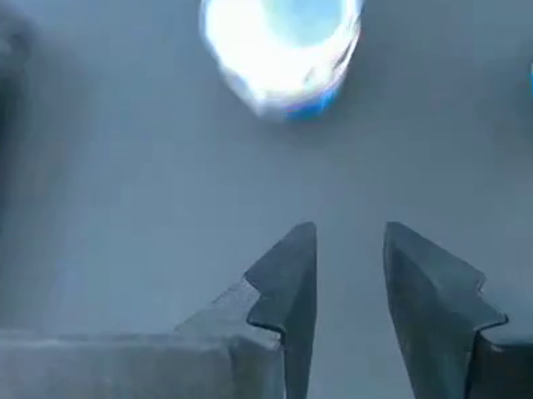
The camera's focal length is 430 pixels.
[request] You're looking through the wrist camera. How would you move to aim straight at the can at (282, 40)? Answer in meters.
[reply] left: 0.023m, then up: 0.043m
[request] would 0.19m of forward travel leave the gripper short of the can at (282, 40)
[reply] no
